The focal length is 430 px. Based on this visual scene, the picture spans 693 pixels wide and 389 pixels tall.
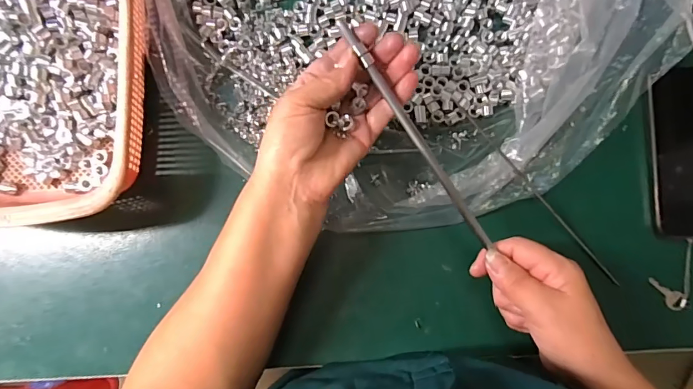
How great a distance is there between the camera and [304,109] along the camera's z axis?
0.993 ft

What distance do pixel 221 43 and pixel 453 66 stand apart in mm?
220

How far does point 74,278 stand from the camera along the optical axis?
0.392m

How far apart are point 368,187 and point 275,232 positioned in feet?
0.374

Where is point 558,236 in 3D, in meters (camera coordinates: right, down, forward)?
(0.200, 0.039, 0.396)

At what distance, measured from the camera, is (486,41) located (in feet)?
1.328

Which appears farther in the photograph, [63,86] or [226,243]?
[63,86]

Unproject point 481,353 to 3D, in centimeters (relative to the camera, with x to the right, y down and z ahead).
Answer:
(12.4, 14.7, 38.6)

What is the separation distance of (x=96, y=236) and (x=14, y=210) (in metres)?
0.078

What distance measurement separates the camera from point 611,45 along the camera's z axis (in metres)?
0.374

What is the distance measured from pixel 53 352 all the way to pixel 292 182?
282mm

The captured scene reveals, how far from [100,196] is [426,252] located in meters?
0.274

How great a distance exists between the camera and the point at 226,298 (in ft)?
1.021

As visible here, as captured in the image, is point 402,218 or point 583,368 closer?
point 583,368

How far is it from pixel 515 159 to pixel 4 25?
0.447m

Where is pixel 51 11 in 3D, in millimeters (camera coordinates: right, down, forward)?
(-254, -157, 376)

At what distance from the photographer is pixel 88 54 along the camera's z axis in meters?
0.379

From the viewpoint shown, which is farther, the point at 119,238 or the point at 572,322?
the point at 119,238

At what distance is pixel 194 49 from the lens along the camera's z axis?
0.403m

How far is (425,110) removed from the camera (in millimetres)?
400

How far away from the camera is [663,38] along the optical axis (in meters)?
0.365
